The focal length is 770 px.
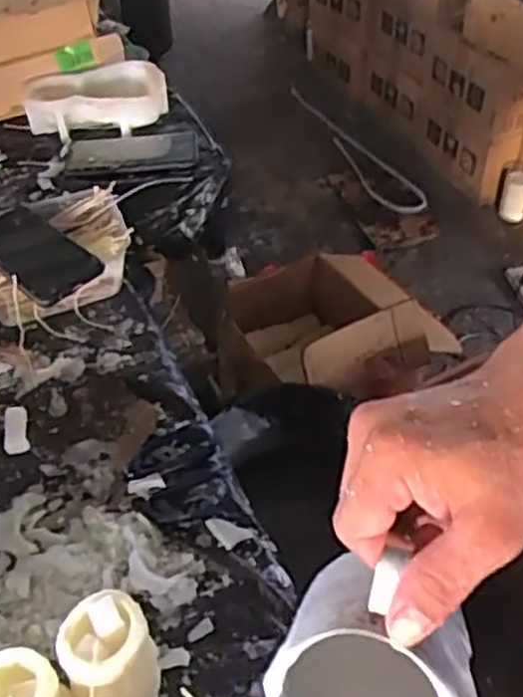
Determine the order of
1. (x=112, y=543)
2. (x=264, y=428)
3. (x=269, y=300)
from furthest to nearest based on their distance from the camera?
(x=269, y=300) → (x=264, y=428) → (x=112, y=543)

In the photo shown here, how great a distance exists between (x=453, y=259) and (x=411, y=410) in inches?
60.76

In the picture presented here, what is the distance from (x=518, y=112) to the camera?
179.7 cm

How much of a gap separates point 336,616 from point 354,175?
1802 millimetres

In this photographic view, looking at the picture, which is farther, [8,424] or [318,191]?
[318,191]

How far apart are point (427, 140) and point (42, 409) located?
1.68m

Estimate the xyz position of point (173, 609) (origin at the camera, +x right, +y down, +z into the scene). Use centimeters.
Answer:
(-6.5, 19.0, 58.1)

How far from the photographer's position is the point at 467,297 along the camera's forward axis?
1.76m

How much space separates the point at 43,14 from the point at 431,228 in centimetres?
122.2

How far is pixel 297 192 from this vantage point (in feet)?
6.57

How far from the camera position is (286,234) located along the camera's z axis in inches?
73.07

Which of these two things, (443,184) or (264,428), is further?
(443,184)

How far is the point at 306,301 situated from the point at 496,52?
29.99 inches

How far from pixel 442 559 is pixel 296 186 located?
5.756 feet

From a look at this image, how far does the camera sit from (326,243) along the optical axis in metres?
1.88

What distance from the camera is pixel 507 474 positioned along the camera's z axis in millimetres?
341

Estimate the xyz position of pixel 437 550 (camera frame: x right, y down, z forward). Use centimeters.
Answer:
(7.6, 8.6, 34.8)

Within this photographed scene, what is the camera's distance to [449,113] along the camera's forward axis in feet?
6.25

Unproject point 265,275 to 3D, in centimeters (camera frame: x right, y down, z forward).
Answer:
(0.7, -14.5, 150.2)

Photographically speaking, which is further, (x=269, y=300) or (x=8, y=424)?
(x=269, y=300)

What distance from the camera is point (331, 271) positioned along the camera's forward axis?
157.3 centimetres

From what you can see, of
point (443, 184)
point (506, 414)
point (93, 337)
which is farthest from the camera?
point (443, 184)

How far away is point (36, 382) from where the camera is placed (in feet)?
2.37
